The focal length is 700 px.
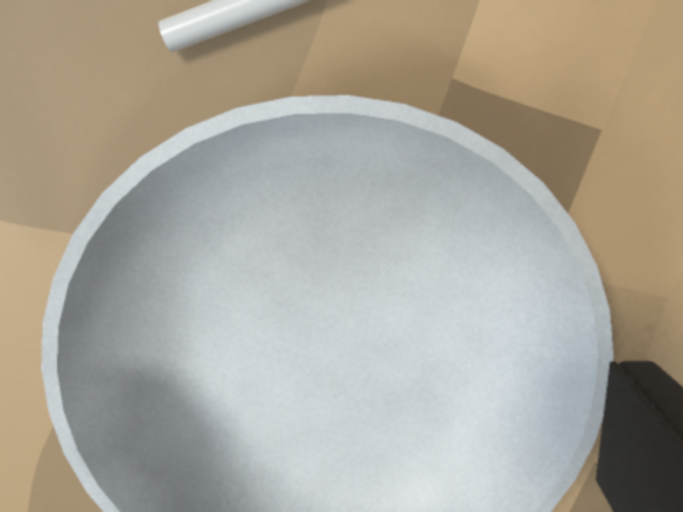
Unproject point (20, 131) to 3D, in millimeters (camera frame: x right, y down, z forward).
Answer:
(-67, -26, 146)

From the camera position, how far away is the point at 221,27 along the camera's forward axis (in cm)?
13.5

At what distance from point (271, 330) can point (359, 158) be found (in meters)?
0.045

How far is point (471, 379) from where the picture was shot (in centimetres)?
16.0

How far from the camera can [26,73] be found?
0.466 feet

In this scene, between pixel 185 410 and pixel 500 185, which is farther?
pixel 185 410

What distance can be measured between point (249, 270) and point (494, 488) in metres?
0.073

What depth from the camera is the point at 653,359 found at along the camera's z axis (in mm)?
166

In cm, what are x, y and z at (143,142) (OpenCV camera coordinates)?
(-4.2, -2.4, 14.7)

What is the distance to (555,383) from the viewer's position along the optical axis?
0.491 ft

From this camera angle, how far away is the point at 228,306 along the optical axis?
15.5cm

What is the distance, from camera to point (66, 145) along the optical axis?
0.482 ft

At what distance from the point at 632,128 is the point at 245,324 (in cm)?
9.3

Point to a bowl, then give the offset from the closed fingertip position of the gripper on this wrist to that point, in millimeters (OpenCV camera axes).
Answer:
(326, 322), offset (5, -11, 45)

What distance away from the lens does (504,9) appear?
14.0 centimetres

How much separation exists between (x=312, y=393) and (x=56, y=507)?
7.3 centimetres
